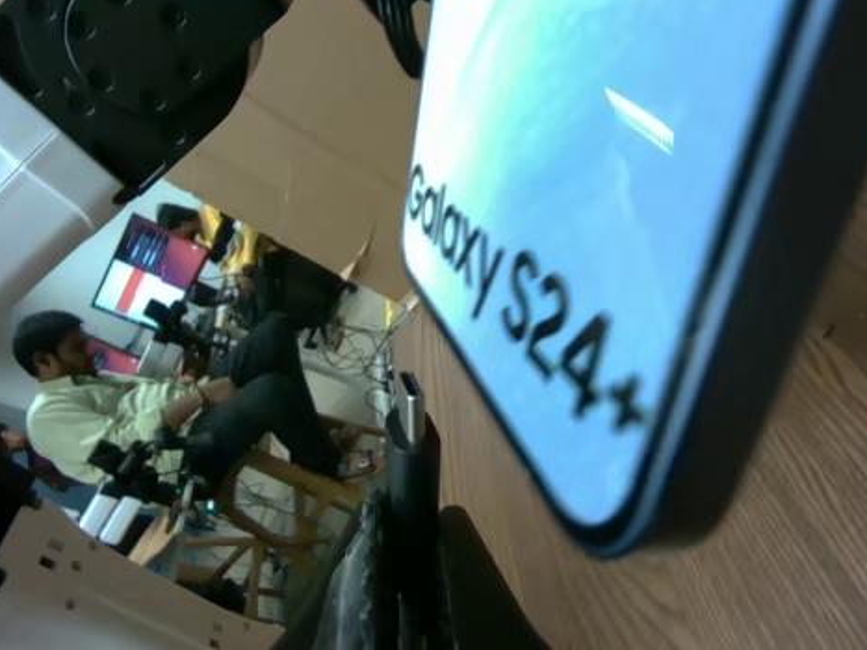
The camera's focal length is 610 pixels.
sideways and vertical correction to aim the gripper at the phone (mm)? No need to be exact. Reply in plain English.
15 millimetres to the right and 67 millimetres up to line up with the phone.
